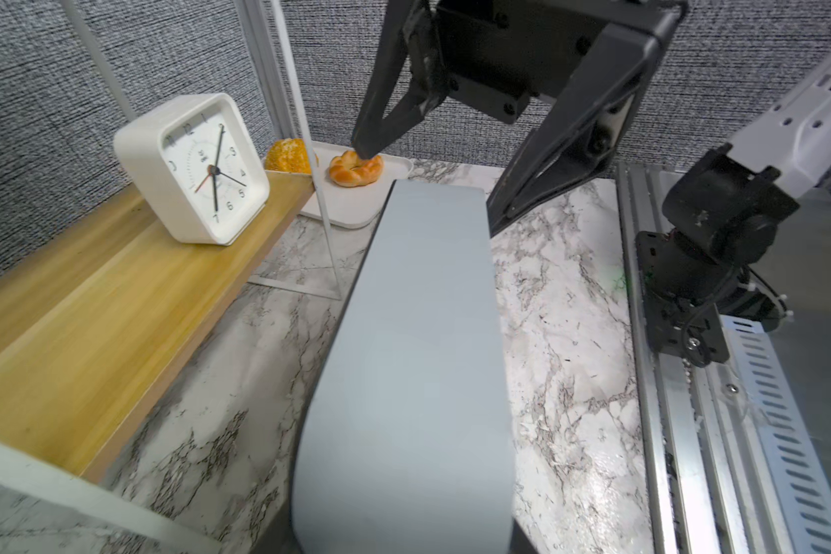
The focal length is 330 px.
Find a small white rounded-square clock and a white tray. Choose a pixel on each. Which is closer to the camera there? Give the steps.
Small white rounded-square clock: at (185, 152), depth ~ 23.2 cm
White tray: at (354, 204), depth ~ 57.4 cm
Compare the depths: 23.2 < 57.4
Answer: small white rounded-square clock
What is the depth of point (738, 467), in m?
0.288
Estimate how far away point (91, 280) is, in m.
0.257
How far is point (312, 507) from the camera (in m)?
0.062
